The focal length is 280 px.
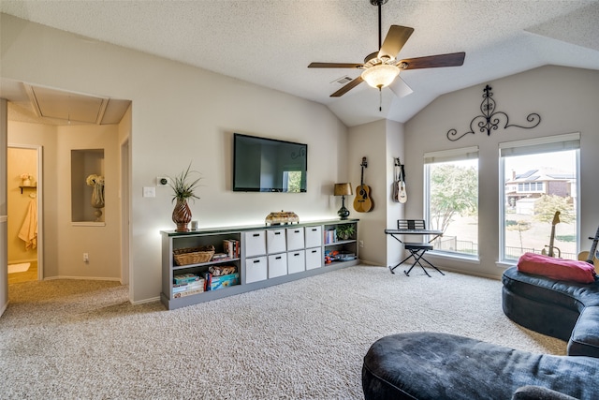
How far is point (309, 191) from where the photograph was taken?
4766 mm

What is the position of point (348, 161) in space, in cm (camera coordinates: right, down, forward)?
(94, -74, 534)

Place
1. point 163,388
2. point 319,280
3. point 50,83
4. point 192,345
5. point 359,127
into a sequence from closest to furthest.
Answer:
point 163,388 → point 192,345 → point 50,83 → point 319,280 → point 359,127

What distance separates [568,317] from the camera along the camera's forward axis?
2275 mm

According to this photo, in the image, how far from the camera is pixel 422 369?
1265mm

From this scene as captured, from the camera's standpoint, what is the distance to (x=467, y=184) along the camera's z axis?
14.3 ft

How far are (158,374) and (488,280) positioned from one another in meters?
4.13

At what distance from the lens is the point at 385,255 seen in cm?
468

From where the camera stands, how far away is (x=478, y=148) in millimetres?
4156

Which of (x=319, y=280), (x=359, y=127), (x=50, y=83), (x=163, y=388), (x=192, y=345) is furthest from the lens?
(x=359, y=127)

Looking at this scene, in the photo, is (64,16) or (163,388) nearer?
(163,388)

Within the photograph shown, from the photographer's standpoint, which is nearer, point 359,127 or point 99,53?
point 99,53

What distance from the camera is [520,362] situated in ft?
4.26

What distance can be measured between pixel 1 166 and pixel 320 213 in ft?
13.3

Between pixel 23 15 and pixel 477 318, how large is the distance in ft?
16.8

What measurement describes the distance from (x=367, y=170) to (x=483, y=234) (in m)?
2.04

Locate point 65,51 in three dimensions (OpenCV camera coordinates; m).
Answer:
(-2.34, -1.48, 2.79)

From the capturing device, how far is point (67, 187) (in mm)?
4215

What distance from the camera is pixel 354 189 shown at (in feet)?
17.0

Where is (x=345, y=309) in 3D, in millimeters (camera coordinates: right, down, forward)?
(489, 1157, 2934)

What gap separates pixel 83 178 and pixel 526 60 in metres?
6.46

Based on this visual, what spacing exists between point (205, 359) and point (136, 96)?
2847 millimetres

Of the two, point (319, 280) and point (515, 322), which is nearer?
point (515, 322)
